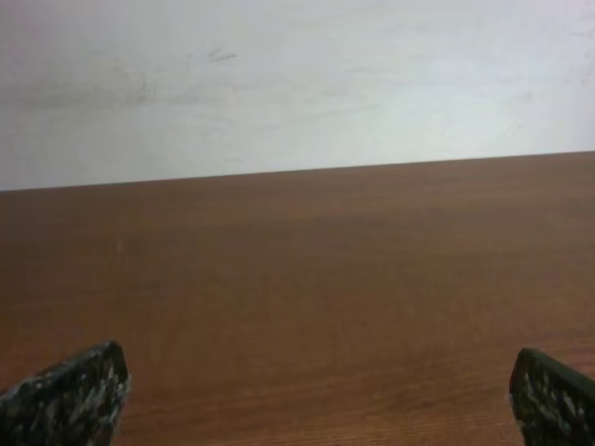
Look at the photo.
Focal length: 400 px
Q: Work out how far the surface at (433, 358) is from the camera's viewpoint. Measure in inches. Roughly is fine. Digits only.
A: 12
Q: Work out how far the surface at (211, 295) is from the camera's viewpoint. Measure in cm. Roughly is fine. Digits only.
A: 38
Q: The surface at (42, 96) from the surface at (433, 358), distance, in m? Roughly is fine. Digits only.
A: 0.58
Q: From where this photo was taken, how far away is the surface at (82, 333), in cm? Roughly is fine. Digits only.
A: 35
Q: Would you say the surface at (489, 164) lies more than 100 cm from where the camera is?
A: no
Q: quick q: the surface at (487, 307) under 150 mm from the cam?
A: no
